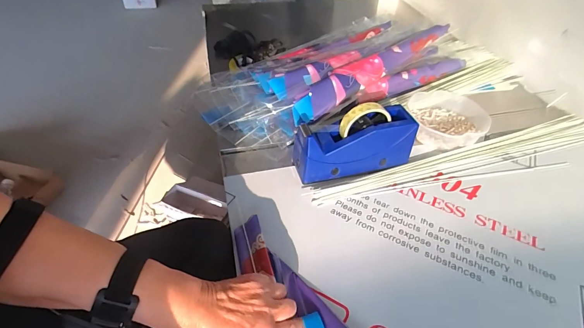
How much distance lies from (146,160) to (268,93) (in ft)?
2.673

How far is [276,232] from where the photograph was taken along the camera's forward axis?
0.470 meters

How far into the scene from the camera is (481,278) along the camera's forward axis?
1.404 ft

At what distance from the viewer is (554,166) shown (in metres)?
0.585

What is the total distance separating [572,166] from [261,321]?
2.097ft

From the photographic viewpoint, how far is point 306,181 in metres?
0.534

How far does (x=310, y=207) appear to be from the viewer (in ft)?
1.672

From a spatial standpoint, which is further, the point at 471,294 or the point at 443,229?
the point at 443,229

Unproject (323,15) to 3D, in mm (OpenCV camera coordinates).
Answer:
(120, -574, 1199)

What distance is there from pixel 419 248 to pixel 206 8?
107.9cm

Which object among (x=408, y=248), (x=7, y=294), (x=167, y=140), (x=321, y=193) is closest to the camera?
(x=7, y=294)

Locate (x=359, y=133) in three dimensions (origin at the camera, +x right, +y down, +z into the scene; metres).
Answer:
(0.110, -0.049, 0.503)

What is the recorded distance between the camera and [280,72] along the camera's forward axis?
24.56 inches

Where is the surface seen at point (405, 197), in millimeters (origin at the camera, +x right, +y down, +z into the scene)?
(193, 58, 527)

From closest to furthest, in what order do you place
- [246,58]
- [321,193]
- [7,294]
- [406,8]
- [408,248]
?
1. [7,294]
2. [408,248]
3. [321,193]
4. [246,58]
5. [406,8]

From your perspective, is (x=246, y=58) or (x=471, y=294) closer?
(x=471, y=294)

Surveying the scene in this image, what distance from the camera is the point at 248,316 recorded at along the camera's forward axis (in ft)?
1.048

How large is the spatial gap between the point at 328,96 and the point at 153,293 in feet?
1.481

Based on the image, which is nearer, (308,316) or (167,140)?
(308,316)

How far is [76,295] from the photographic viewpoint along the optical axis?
267mm

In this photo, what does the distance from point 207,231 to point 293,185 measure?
6.45 inches

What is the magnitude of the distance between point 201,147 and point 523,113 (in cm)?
103.0

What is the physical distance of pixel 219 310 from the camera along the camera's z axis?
12.32 inches
